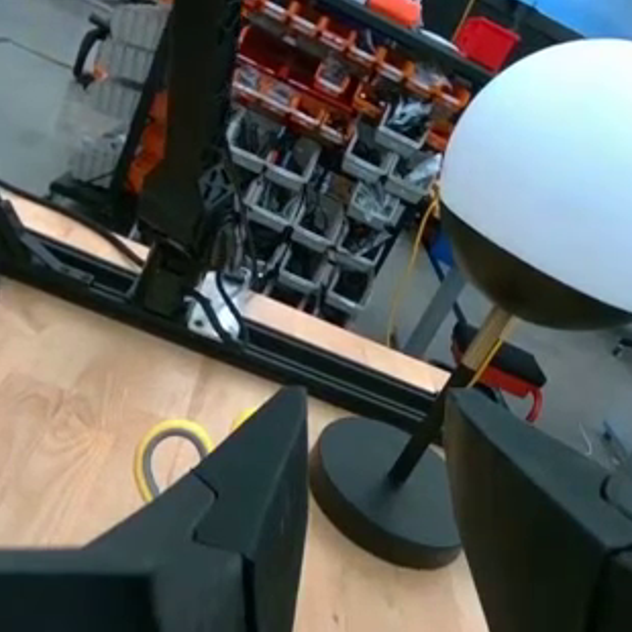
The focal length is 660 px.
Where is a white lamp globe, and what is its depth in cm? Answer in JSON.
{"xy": [592, 172], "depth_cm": 39.7}
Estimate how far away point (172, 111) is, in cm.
52.5
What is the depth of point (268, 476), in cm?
7.2
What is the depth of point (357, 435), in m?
0.587
